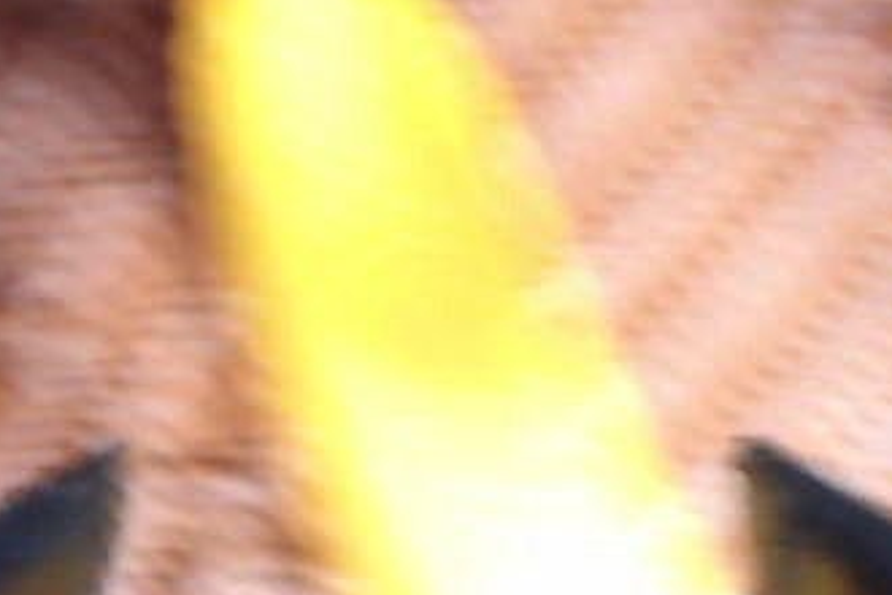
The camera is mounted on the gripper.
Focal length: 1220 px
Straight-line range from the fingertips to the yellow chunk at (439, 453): 4.2 cm.
